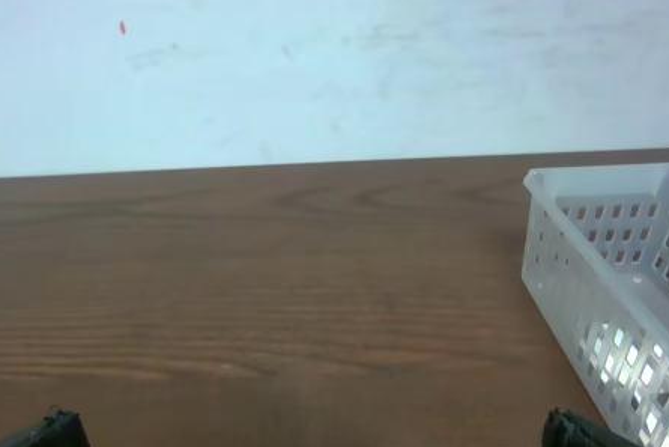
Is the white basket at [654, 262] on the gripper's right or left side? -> right
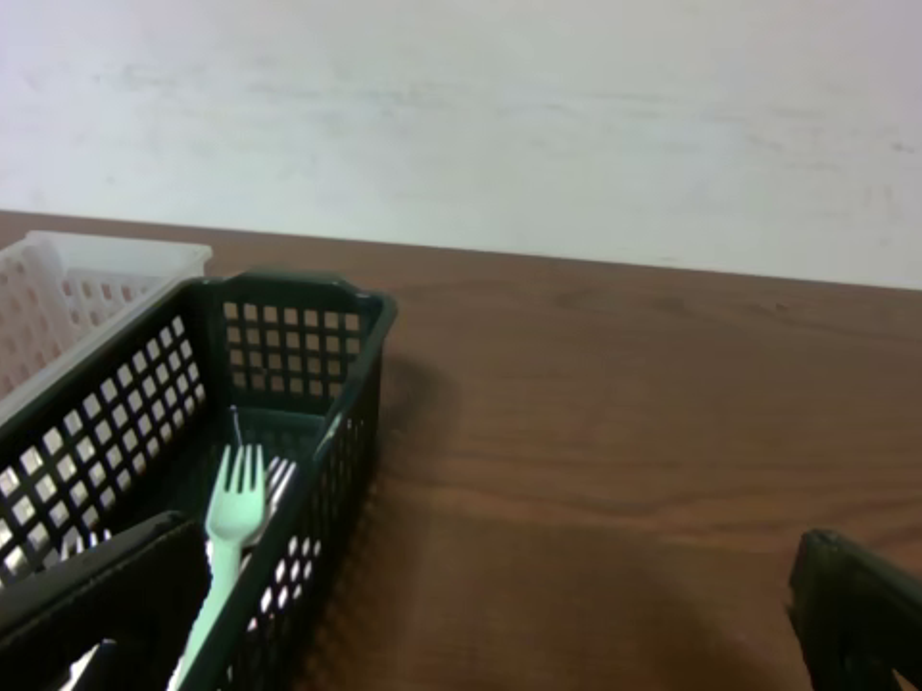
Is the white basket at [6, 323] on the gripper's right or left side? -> left
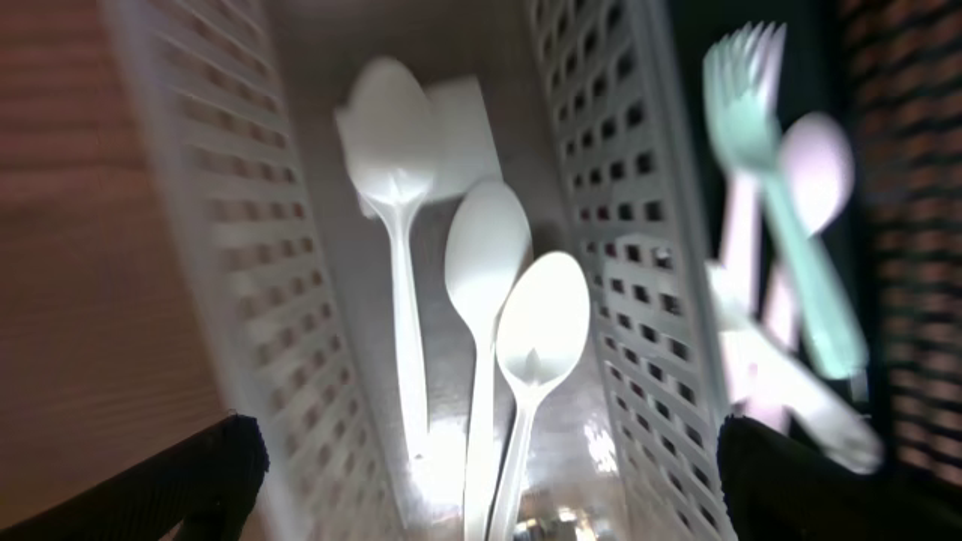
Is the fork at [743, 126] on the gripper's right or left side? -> right
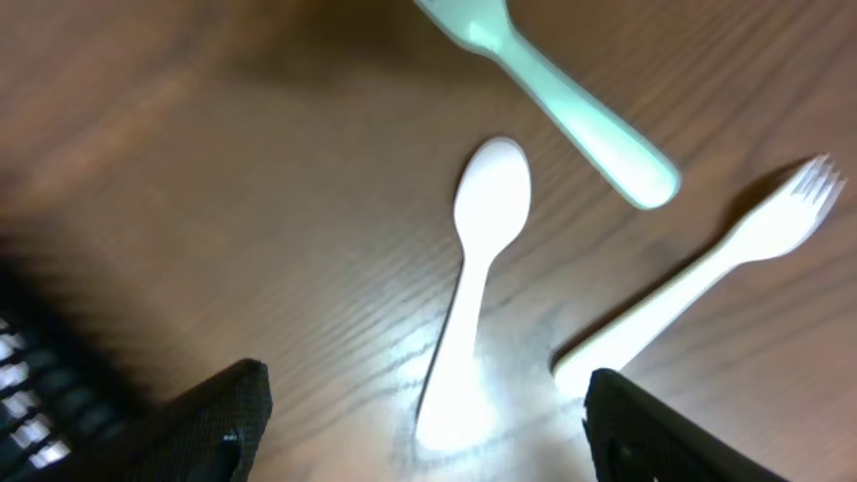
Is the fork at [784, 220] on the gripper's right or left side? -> right
